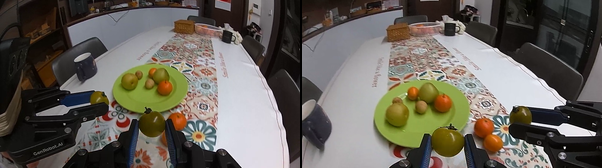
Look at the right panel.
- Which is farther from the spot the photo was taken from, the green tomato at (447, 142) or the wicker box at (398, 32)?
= wicker box
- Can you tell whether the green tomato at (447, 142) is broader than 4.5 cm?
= no
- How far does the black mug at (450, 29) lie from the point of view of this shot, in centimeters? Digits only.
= 88.6
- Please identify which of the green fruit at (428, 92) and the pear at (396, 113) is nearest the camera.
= pear
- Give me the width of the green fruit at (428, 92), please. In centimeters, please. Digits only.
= 4.4
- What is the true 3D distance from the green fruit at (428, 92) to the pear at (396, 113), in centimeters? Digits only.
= 9.1
